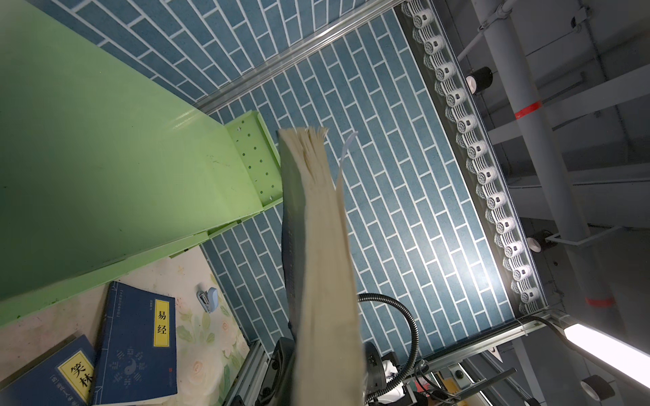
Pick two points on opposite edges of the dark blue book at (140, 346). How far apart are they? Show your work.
Actual span: about 12.7 cm
Edge pixels: (102, 342), (176, 351)
Apparent span = sqrt((176 - 102)^2 + (351 - 342)^2) = 75 px
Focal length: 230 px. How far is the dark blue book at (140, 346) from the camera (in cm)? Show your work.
Depth = focal length * actual span / apparent span = 230 * 12.7 / 75 = 38.9 cm
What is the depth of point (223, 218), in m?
0.327
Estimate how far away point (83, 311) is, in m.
0.367
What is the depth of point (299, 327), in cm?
7.8
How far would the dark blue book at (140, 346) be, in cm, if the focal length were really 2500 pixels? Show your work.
Depth = focal length * actual span / apparent span = 2500 * 12.7 / 75 = 423.3 cm
